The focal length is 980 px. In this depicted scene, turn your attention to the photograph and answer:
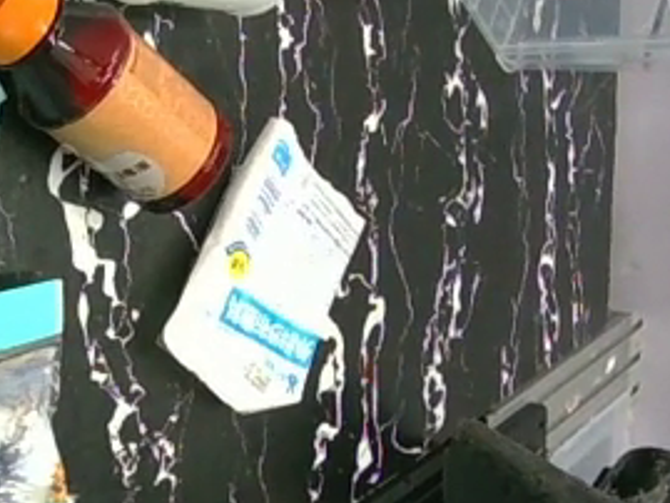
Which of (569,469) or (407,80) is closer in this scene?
(407,80)

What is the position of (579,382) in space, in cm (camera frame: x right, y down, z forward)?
(18.4, 10.1, 77.2)

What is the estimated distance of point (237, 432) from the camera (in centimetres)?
43.2

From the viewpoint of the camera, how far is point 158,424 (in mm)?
389

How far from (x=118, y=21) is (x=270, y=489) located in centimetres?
24.5

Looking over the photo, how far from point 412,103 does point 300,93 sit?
0.098 m

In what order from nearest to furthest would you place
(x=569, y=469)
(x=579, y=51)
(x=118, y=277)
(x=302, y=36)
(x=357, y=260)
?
(x=118, y=277) → (x=302, y=36) → (x=357, y=260) → (x=579, y=51) → (x=569, y=469)

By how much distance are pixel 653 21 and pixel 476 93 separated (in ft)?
0.355

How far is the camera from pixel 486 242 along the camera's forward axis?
0.614 metres

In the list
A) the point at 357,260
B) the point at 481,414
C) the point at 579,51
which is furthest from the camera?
the point at 481,414

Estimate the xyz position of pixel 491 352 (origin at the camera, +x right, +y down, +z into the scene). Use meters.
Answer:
(0.098, 0.065, 0.640)

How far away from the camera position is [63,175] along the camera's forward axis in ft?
1.102

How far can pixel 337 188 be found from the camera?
47.6 centimetres

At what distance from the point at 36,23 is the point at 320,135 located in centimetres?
19.9

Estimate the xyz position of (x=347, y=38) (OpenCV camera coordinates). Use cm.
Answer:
(0.5, -9.9, 47.0)

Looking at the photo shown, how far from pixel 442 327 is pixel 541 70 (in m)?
0.189

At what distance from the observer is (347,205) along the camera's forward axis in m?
0.456

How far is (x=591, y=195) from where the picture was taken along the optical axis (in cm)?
74.7

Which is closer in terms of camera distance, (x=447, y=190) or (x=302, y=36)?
(x=302, y=36)

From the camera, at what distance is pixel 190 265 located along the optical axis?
396 mm

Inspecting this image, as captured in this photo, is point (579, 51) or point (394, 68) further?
point (579, 51)

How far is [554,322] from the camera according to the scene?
71.7cm

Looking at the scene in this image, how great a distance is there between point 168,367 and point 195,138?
0.357 ft
